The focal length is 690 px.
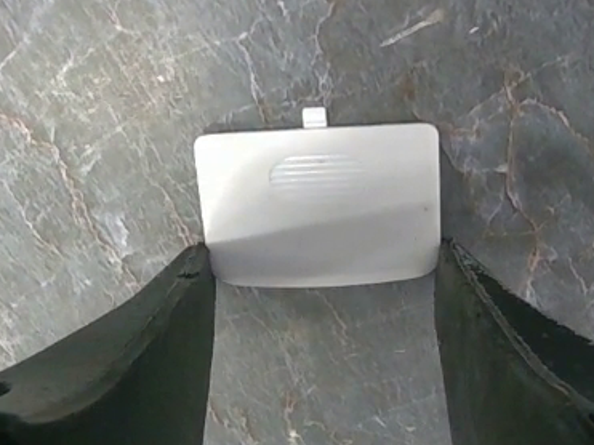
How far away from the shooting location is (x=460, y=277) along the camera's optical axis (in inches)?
4.66

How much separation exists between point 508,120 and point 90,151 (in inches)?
3.37

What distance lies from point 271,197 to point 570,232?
6.5 centimetres

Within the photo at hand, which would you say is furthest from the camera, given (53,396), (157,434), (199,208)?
(199,208)

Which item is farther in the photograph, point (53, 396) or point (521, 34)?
point (521, 34)

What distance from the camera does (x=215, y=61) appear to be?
13.4 cm

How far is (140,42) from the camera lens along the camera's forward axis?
0.437 feet

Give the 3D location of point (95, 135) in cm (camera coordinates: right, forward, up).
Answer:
(-4.1, 14.3, 1.8)

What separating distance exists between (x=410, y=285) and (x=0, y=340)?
0.321ft

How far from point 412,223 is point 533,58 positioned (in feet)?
0.13

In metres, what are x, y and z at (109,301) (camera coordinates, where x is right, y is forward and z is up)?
(-0.043, 0.163, -0.018)

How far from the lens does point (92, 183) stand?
0.487 ft

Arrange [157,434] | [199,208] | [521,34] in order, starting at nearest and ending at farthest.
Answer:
[157,434], [521,34], [199,208]

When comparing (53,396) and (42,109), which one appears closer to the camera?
(53,396)

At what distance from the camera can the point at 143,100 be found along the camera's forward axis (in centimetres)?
13.9

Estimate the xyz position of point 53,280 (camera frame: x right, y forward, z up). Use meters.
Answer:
(-0.055, 0.161, -0.013)

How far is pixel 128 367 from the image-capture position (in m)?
0.08

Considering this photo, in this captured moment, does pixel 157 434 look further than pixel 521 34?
No

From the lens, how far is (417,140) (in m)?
0.14

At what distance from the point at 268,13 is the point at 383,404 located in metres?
0.10

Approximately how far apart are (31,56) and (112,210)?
3.6 cm

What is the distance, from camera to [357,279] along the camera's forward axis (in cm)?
14.9

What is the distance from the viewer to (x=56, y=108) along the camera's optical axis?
14.1cm
